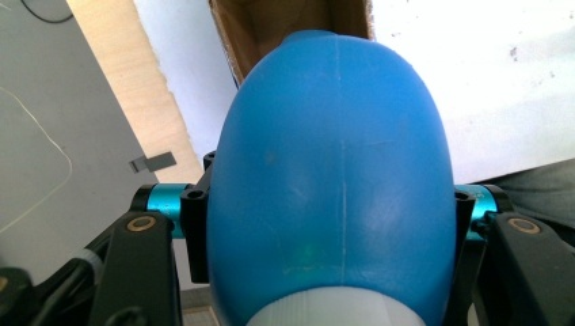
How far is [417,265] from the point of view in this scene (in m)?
0.07

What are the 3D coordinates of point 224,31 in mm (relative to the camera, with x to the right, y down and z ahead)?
(-42, -88, 197)

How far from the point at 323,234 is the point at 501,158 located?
436mm

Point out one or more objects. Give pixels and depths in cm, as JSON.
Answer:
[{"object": "bottle", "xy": [332, 184], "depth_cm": 6.6}]

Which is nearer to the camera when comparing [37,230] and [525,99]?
[525,99]

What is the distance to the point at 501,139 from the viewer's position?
0.39 metres

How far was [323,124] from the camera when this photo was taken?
2.73 inches

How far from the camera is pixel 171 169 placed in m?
0.43

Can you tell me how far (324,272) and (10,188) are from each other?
57.92 inches

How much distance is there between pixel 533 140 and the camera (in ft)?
1.26

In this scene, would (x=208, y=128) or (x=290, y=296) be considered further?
(x=208, y=128)

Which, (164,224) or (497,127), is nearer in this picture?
(164,224)

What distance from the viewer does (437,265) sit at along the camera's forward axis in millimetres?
68

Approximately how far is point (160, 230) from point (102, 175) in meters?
1.20

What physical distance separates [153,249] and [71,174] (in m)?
1.26

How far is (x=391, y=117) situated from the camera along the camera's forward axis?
7.1cm

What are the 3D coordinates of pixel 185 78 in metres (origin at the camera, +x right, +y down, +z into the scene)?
(-0.131, -0.109, 0.376)

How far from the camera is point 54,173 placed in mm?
1067
